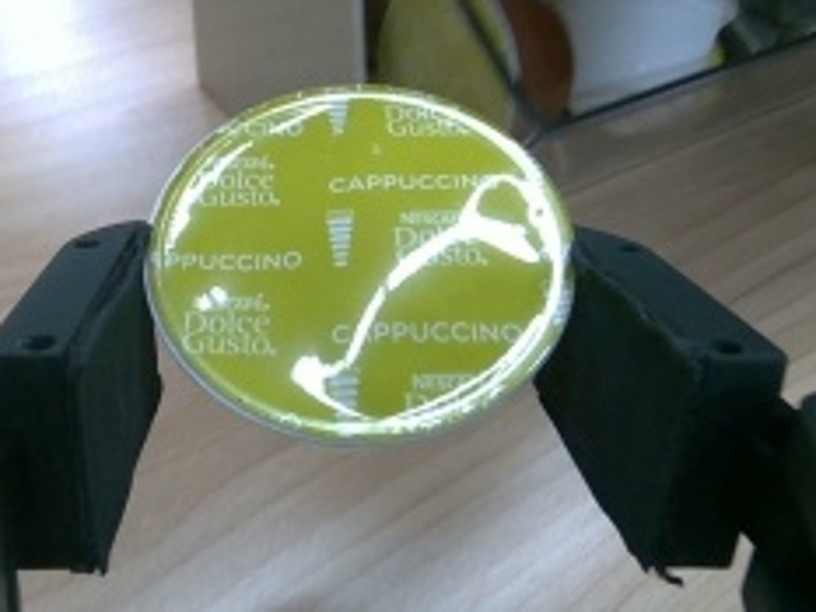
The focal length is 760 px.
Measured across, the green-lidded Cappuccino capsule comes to 0.049 meters.
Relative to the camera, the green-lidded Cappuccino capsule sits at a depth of 0.087 meters.
